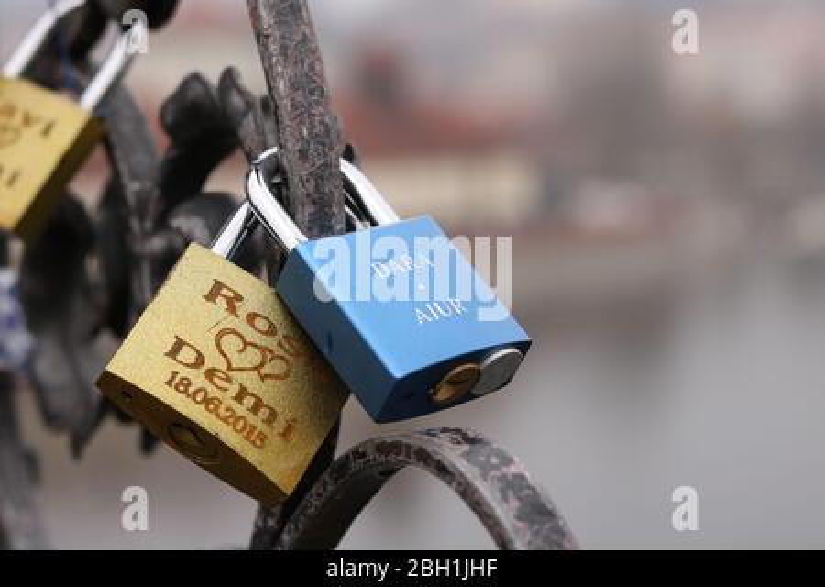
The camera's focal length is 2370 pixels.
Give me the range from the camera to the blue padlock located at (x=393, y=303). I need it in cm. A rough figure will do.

About 42 cm.

